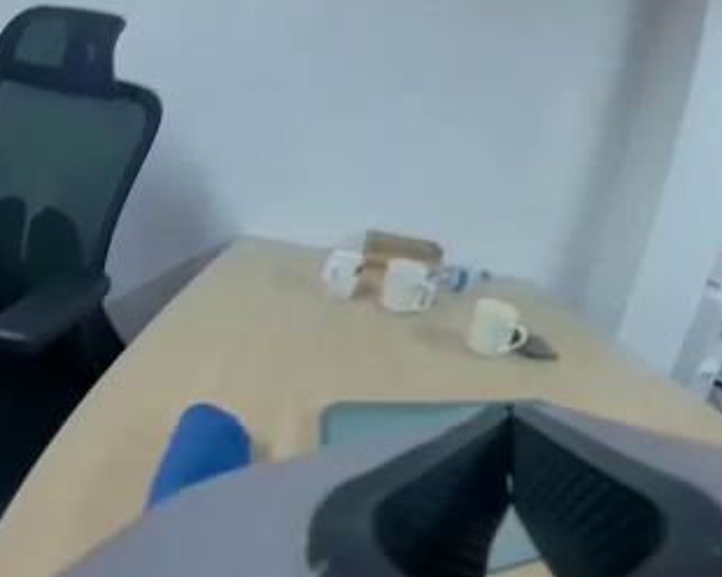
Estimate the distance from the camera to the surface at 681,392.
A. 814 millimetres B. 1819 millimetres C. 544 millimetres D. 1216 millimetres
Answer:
C
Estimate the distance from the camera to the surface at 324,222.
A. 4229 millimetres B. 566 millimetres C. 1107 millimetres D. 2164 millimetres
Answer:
C
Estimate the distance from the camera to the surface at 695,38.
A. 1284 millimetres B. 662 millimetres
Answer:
B
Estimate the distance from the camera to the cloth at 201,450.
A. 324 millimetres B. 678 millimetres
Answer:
A
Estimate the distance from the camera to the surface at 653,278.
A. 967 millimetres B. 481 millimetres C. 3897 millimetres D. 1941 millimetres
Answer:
A
